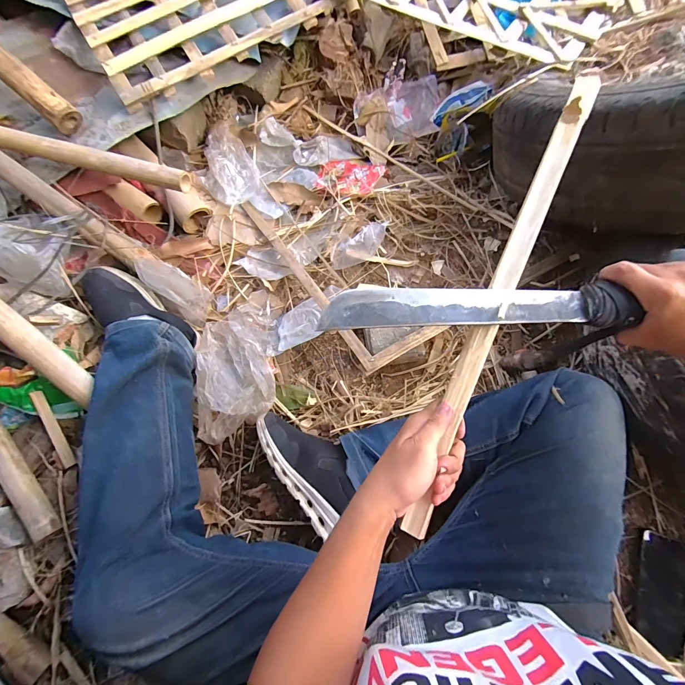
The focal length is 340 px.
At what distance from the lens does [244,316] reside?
67.8 cm

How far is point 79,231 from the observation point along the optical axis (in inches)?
26.38

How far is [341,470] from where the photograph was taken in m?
0.548

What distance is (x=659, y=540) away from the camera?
1.822 ft

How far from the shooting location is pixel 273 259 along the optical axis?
0.725 meters

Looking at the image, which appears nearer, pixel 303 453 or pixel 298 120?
pixel 303 453

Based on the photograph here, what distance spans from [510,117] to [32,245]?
86.4cm

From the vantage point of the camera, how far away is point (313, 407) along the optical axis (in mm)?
645

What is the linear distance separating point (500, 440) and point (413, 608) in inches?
9.75

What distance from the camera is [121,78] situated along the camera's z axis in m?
0.729

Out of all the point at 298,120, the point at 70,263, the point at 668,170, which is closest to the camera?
the point at 668,170

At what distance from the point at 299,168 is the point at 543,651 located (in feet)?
2.918

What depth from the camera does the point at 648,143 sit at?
42.3 cm

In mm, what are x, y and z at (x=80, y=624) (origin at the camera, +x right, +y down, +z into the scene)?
(-305, 328, 395)

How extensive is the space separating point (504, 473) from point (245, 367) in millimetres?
462

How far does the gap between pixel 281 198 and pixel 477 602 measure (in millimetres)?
791

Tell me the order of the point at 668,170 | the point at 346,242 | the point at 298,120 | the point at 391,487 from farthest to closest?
the point at 298,120 → the point at 346,242 → the point at 668,170 → the point at 391,487

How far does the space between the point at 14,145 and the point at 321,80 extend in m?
0.689

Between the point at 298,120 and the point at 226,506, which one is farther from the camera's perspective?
the point at 298,120

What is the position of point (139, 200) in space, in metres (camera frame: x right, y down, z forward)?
(-0.443, -0.310, 0.740)

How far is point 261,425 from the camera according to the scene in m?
0.558

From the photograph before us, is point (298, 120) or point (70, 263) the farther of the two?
point (298, 120)

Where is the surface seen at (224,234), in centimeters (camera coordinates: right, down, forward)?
(-26.6, -24.4, 76.3)
